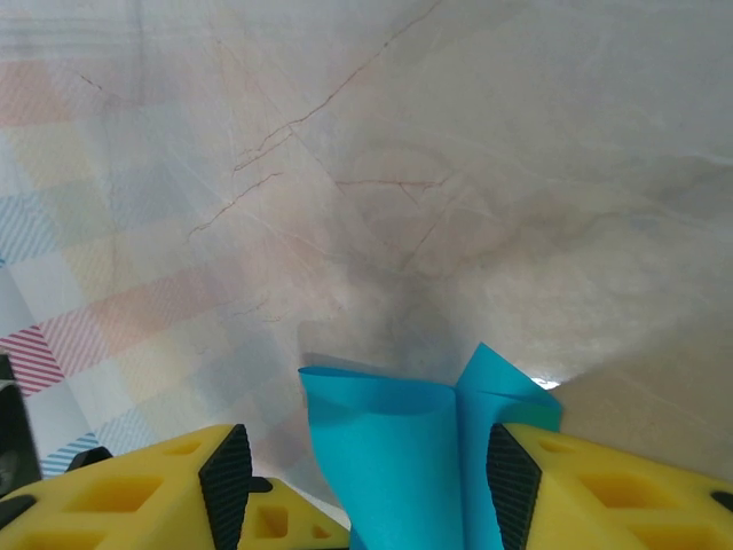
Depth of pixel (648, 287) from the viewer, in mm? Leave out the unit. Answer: 62
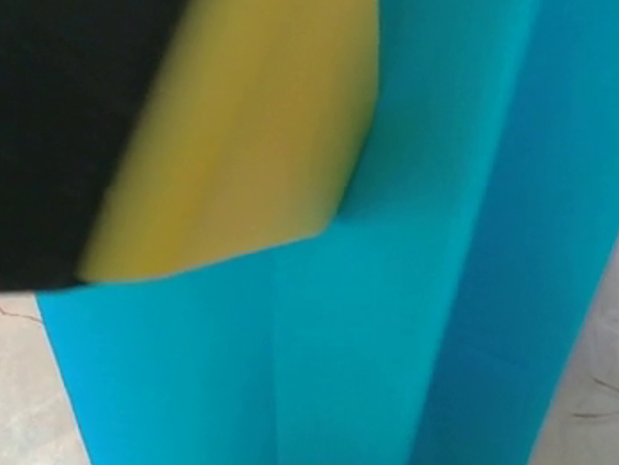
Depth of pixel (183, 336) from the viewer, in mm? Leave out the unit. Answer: 100
